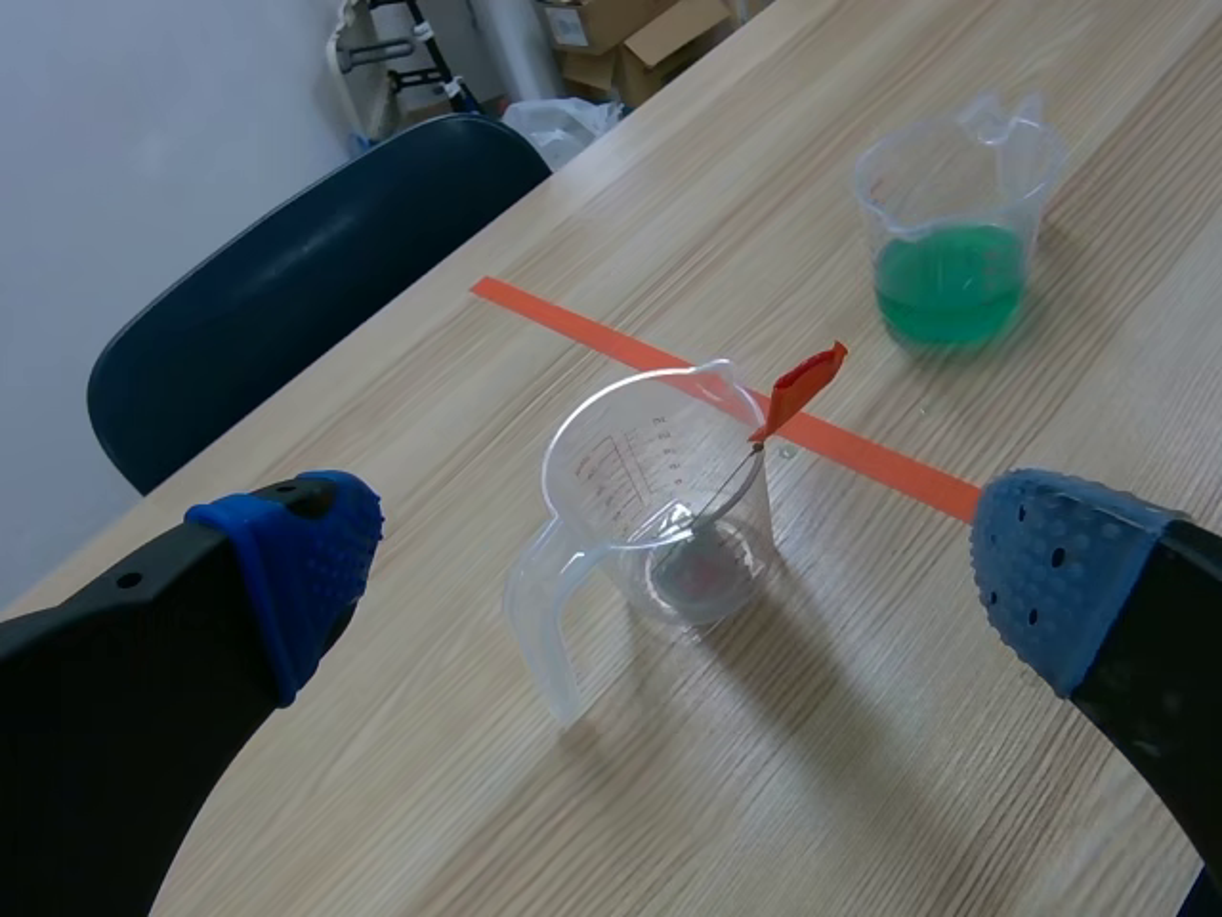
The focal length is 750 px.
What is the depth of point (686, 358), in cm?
45.9
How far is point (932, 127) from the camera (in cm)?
38.4
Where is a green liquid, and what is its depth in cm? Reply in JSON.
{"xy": [948, 287], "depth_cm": 37.5}
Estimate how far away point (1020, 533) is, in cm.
9.8
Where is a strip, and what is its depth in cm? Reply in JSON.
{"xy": [957, 497], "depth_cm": 34.0}
